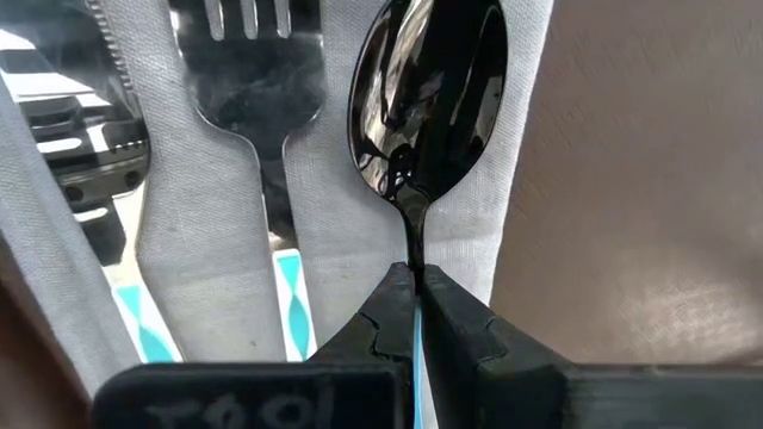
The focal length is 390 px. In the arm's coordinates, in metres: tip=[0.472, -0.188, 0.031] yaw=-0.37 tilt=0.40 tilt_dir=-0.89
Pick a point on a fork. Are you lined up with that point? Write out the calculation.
Fork: pixel (247, 72)
Going straight down, the gripper lands at: (406, 265)
Error right in the image ≈ -0.036 m
Error up in the image ≈ 0.058 m
Image right, in the arm's axes = (cos(yaw), sin(yaw)) = (cos(-0.37), sin(-0.37)) = (0.932, -0.362)
Image up, in the arm's axes = (-sin(yaw), cos(yaw)) = (0.362, 0.932)
Move = error right × image right + error up × image up = -0.036 × (0.932, -0.362) + 0.058 × (0.362, 0.932) = (-0.013, 0.067) m
Goal = tip + move = (0.472, -0.188) + (-0.013, 0.067) = (0.459, -0.121) m
Length of the move = √((-0.013)² + 0.067²) = 0.068 m
Lined up (within 0.02 m)? 0.068 ≥ 0.02, so no
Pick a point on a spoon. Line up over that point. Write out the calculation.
Spoon: pixel (432, 88)
Going straight down, the gripper lands at: (406, 265)
Error right in the image ≈ 0.002 m
Error up in the image ≈ 0.052 m
Image right, in the arm's axes = (cos(yaw), sin(yaw)) = (cos(-0.37), sin(-0.37)) = (0.932, -0.362)
Image up, in the arm's axes = (-sin(yaw), cos(yaw)) = (0.362, 0.932)
Move = error right × image right + error up × image up = 0.002 × (0.932, -0.362) + 0.052 × (0.362, 0.932) = (0.021, 0.048) m
Goal = tip + move = (0.472, -0.188) + (0.021, 0.048) = (0.493, -0.140) m
Length of the move = √(0.021² + 0.048²) = 0.052 m
Lined up before the move (within 0.02 m)? 0.052 ≥ 0.02, so no
